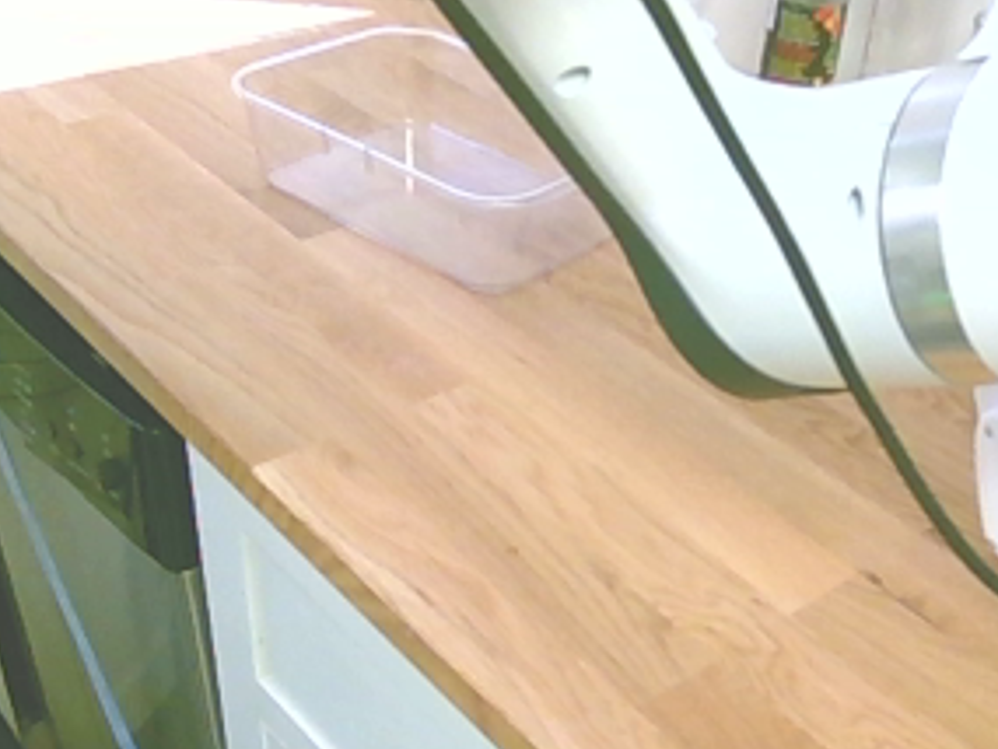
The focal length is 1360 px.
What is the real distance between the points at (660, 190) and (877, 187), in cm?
6.7
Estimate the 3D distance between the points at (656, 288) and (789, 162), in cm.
6.1
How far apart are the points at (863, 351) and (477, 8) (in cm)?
14.6
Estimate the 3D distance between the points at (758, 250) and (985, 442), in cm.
19.2
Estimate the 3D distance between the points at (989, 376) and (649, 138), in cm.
11.9
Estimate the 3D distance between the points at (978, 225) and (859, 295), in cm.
4.4
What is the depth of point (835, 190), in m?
0.387
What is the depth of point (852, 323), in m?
0.395
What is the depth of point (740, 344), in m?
0.430
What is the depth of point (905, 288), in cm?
37.6
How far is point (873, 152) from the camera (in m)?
0.380
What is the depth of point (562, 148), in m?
0.399
